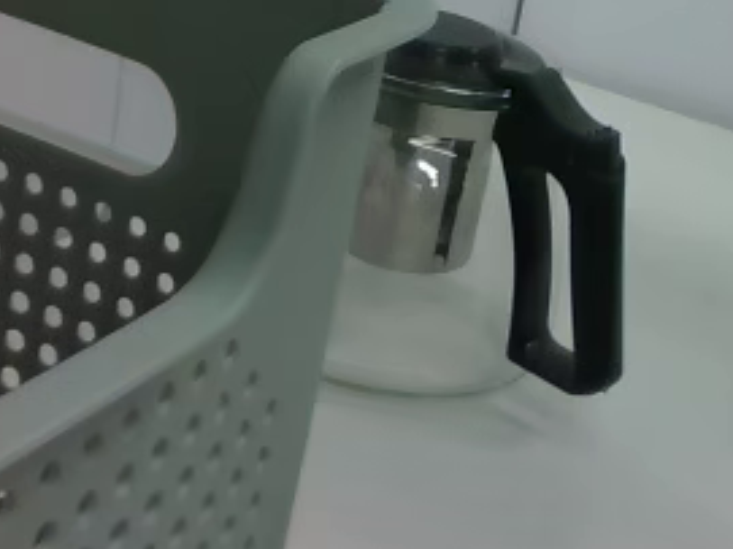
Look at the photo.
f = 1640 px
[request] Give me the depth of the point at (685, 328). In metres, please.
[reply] 0.663 m.
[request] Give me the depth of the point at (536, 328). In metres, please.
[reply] 0.559 m.
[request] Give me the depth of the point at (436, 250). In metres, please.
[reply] 0.567 m.
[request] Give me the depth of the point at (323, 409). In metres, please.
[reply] 0.557 m.
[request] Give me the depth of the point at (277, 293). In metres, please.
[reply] 0.293 m.
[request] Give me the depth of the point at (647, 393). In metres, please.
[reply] 0.604 m.
